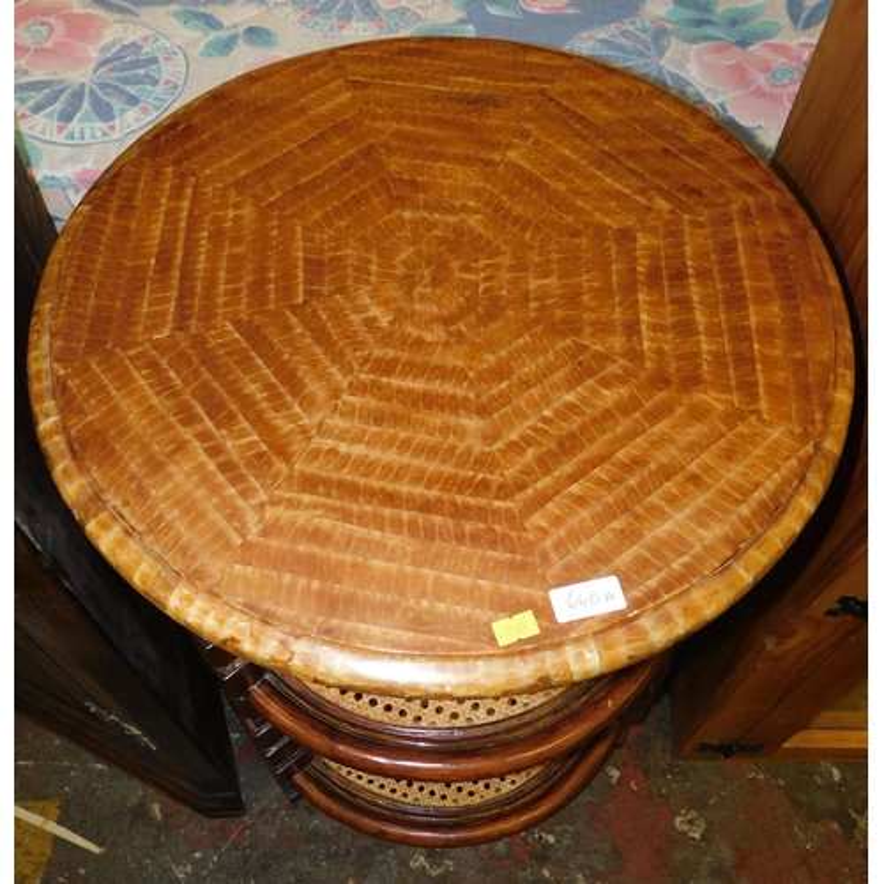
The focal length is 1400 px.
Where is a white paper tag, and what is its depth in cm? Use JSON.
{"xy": [587, 598], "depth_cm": 89.8}
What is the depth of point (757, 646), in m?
1.25
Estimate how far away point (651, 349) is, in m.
0.99
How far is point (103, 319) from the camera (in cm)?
99.8
